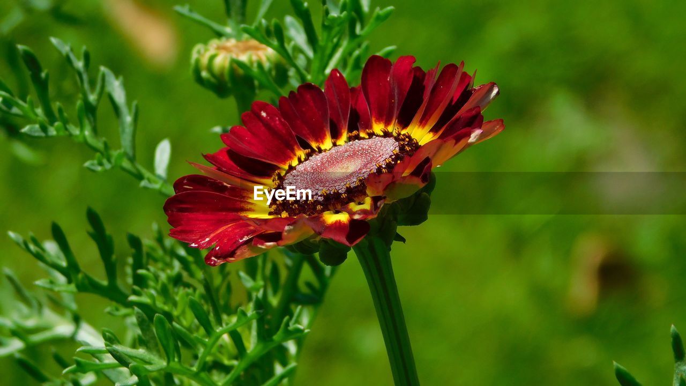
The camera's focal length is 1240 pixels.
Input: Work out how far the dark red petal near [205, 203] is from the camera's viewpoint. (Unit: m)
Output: 0.21 m
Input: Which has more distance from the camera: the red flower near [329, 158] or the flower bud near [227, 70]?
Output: the flower bud
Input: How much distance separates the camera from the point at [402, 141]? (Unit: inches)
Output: 9 in
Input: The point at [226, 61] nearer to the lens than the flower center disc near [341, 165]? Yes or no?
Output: no
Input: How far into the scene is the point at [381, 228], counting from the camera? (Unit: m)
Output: 0.19 m
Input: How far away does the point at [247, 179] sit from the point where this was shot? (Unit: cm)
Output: 22 cm
